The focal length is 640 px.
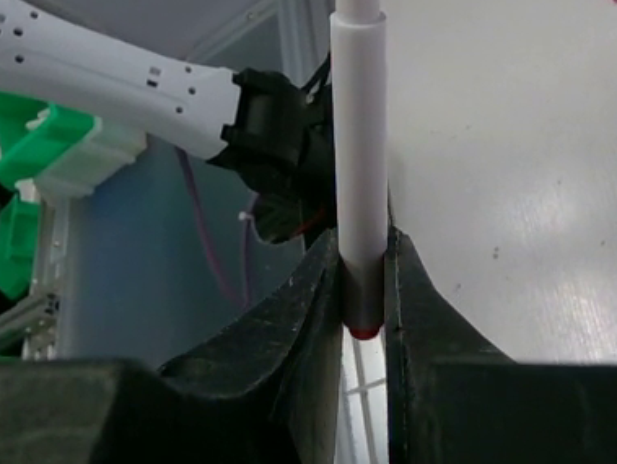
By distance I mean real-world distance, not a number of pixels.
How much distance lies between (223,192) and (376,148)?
0.638 meters

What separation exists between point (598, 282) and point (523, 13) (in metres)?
0.249

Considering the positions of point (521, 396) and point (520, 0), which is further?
point (520, 0)

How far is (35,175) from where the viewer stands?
86.4cm

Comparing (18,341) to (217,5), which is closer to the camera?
(217,5)

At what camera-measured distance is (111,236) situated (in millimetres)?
866

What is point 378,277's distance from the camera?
0.365ft

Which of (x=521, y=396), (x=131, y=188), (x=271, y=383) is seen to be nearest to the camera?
(x=521, y=396)

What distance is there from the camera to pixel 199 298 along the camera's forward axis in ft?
2.337

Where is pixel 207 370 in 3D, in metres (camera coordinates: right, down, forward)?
(-0.011, 0.015, 0.075)

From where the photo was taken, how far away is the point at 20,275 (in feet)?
4.381

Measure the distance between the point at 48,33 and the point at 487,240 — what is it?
0.353 m

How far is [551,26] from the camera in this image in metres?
0.511

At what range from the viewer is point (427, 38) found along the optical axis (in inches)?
23.70

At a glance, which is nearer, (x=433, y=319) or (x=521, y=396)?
(x=521, y=396)

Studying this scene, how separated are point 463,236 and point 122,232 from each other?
48.9 centimetres

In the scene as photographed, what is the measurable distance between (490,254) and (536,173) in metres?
0.074

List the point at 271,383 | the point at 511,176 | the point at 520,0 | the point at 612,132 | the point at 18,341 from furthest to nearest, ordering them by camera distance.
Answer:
the point at 18,341 > the point at 520,0 > the point at 511,176 > the point at 612,132 > the point at 271,383

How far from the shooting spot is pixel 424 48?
1.975 feet

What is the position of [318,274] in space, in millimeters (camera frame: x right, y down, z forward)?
(2, 7, 114)

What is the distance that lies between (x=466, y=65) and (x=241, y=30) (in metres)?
0.347

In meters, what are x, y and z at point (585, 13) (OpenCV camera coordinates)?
(0.228, -0.180, 0.492)

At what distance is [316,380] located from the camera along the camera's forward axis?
7.3 centimetres
